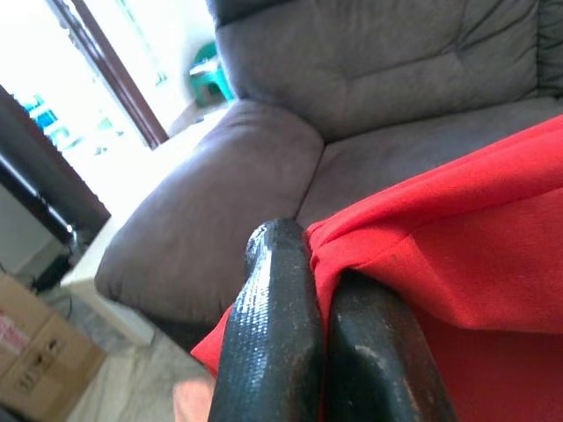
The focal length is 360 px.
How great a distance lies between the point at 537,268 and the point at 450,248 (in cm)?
1.4

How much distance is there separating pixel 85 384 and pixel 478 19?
4.615ft

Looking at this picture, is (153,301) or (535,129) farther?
(153,301)

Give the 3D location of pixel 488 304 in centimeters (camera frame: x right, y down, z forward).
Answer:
(3.6, 1.7, 6.2)

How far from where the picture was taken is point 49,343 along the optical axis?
1.02m

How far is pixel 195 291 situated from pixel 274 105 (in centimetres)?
53.5

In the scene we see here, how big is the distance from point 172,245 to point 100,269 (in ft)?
0.42

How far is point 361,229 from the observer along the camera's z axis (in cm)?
6.7

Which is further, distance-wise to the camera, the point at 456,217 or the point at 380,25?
the point at 380,25

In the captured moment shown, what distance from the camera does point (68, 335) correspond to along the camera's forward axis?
107.4 cm

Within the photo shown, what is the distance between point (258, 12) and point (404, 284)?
0.90 m

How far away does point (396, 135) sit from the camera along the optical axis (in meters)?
0.76

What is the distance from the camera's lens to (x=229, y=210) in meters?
0.56

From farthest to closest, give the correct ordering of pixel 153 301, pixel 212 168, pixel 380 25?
pixel 380 25, pixel 212 168, pixel 153 301

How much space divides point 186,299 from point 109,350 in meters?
0.92

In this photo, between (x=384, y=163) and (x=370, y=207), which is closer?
(x=370, y=207)

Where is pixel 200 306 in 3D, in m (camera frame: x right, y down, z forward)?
(-0.117, 0.132, 0.483)

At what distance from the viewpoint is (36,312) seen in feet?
3.28

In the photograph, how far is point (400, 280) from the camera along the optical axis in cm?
6.1

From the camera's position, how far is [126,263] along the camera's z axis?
0.51 meters

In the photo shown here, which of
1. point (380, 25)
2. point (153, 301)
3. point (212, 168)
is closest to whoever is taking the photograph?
point (153, 301)

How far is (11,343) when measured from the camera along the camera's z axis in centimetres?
92.6

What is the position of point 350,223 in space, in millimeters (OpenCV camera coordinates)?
(12, 3, 68)
